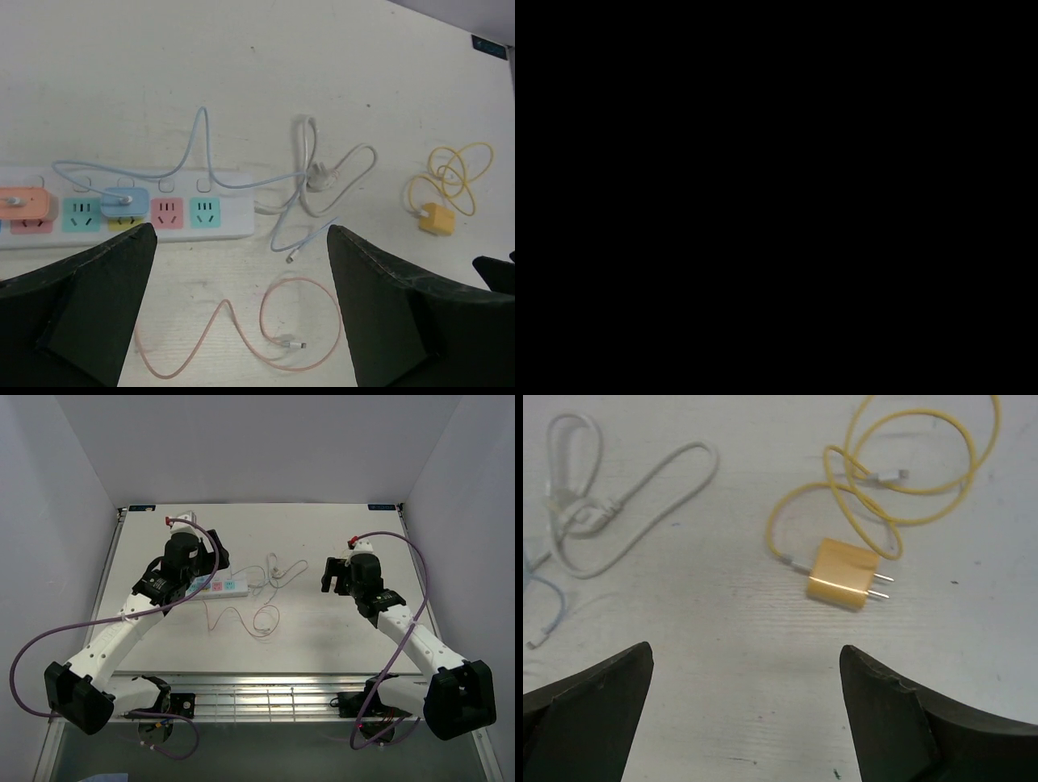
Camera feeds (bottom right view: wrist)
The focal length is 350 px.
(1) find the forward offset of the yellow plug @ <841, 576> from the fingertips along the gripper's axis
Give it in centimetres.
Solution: 9.2 cm
